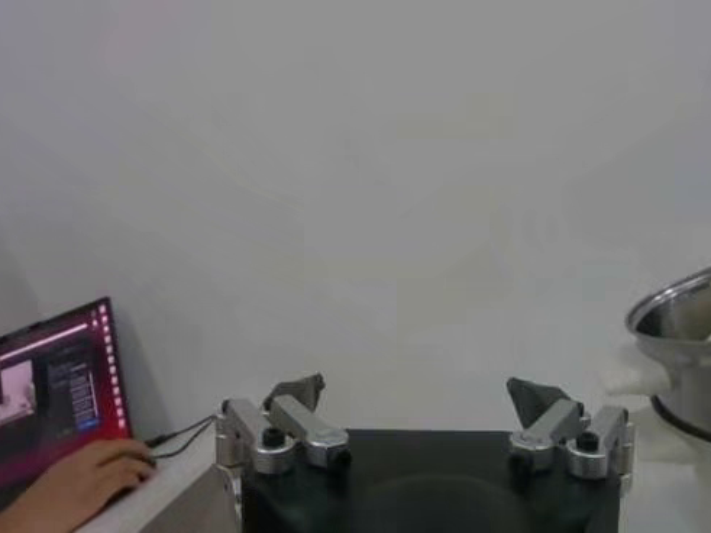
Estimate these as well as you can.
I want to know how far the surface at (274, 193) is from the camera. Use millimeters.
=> Roughly 743 mm
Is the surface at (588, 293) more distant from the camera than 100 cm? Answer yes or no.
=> No
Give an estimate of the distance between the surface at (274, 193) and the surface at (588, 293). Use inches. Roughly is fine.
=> Roughly 19 in
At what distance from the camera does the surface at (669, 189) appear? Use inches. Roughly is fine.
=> Roughly 24 in
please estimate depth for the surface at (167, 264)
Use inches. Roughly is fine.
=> Roughly 31 in
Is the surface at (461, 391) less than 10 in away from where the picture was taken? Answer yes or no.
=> No
